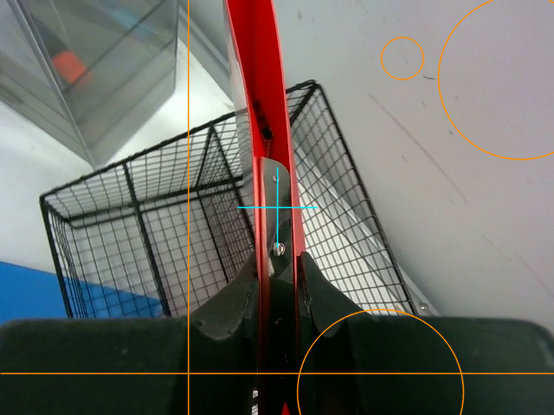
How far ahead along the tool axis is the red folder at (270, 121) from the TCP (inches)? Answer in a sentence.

The fingertips would come level with the red folder at (270, 121) after a forward move of 1.8 in.

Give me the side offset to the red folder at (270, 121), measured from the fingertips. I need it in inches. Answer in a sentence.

The arm's lateral step to align the jaws with the red folder at (270, 121) is 0.1 in to the left.

